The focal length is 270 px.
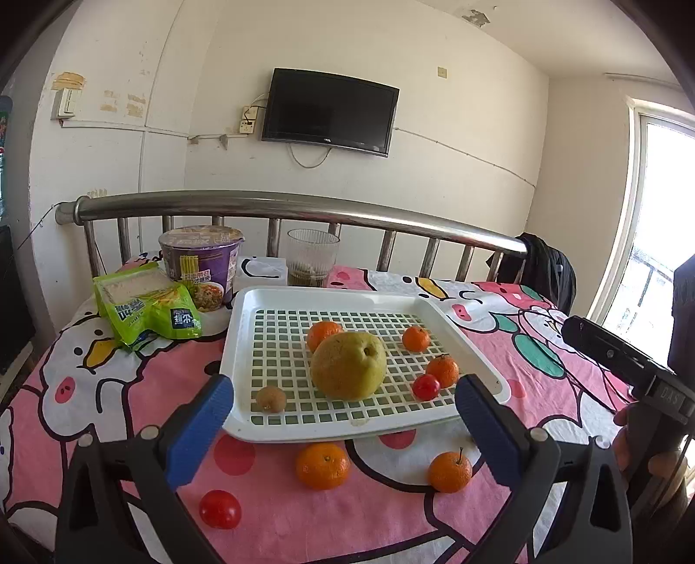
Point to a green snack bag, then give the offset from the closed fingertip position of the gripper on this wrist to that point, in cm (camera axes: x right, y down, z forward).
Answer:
(148, 306), offset (-22.3, -2.6, 11.6)

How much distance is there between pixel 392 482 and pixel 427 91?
76.75 inches

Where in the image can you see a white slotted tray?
(243, 330)

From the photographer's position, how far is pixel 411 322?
41.8cm

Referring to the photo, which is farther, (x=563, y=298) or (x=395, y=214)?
(x=563, y=298)

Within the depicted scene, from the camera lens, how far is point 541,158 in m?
1.59

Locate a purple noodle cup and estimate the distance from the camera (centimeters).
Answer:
[201, 265], 31.7 centimeters

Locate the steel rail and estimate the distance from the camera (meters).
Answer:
(304, 213), 0.578 meters

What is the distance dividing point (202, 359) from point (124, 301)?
12.7 cm

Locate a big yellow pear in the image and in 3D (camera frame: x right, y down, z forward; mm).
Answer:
(349, 365), at (5, 56, 220)

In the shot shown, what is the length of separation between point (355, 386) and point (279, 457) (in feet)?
0.30

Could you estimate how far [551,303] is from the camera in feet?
2.25

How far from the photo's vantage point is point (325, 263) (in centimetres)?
41.8

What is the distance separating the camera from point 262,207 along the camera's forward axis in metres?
0.55

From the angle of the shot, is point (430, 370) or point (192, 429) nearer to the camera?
point (192, 429)

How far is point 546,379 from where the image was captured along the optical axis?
0.34 m

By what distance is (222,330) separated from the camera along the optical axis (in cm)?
32.3

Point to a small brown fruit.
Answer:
(270,398)

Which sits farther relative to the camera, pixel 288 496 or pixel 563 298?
pixel 563 298

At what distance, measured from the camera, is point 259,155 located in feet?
4.49

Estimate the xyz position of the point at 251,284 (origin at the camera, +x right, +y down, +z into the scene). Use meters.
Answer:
(-0.166, -0.027, 0.465)

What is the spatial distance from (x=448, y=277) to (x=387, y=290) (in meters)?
1.58

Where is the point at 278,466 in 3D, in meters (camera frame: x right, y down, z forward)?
(-0.054, 0.137, 0.184)
